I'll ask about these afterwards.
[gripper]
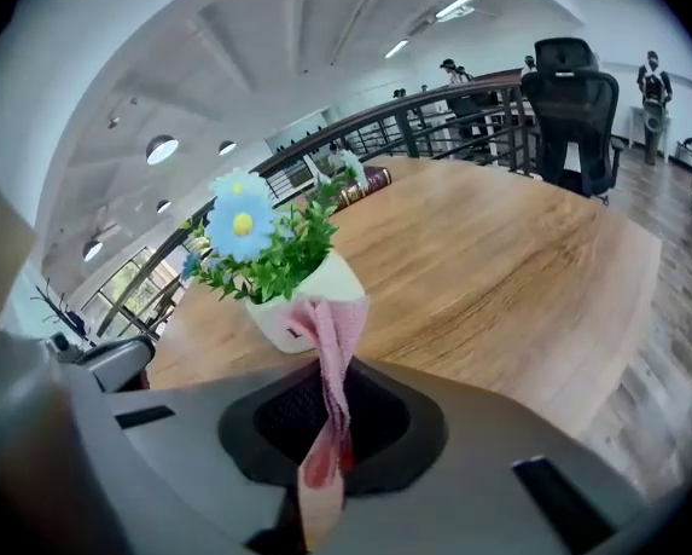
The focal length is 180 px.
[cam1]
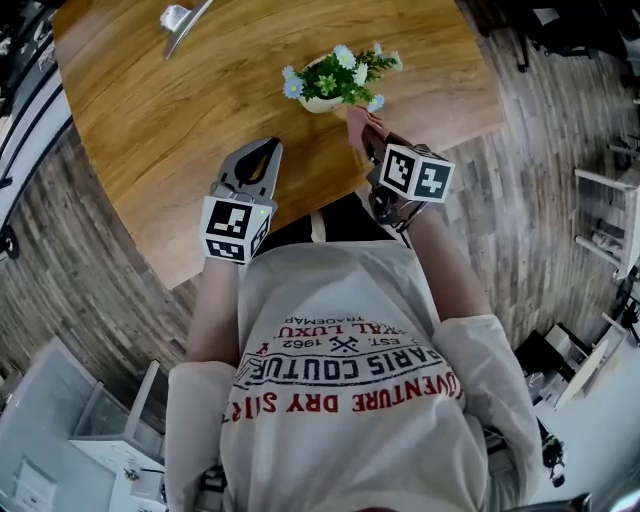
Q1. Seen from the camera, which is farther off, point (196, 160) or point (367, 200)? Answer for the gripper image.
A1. point (196, 160)

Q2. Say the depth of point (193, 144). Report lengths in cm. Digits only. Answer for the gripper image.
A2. 327.4

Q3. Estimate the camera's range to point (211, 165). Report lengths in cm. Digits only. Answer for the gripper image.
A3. 403.8

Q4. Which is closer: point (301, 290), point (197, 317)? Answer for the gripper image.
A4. point (301, 290)

